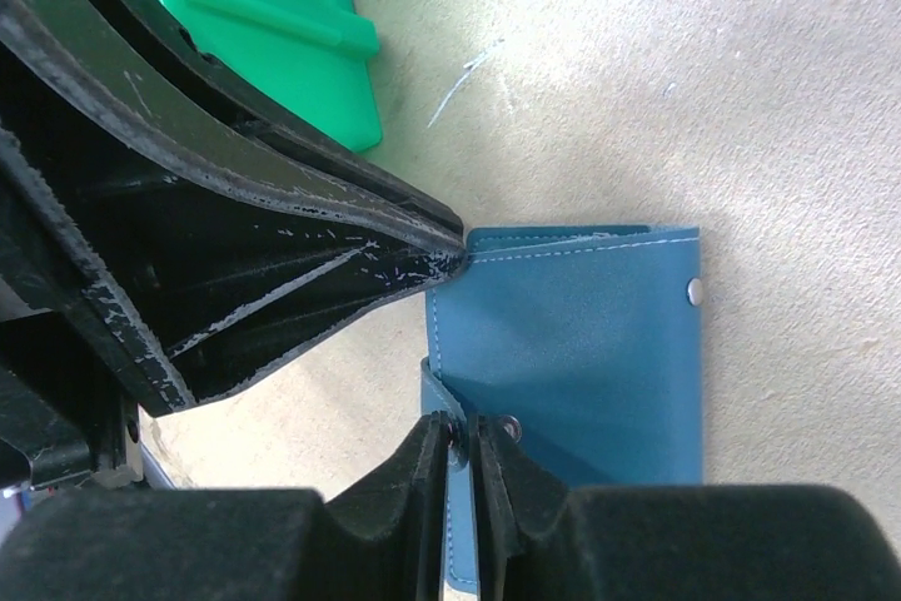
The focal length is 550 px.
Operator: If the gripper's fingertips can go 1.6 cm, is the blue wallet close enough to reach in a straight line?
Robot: no
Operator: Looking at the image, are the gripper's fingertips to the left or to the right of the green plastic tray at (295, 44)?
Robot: right
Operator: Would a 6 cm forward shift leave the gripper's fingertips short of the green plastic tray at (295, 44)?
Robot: yes
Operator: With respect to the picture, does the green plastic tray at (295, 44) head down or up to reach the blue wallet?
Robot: down
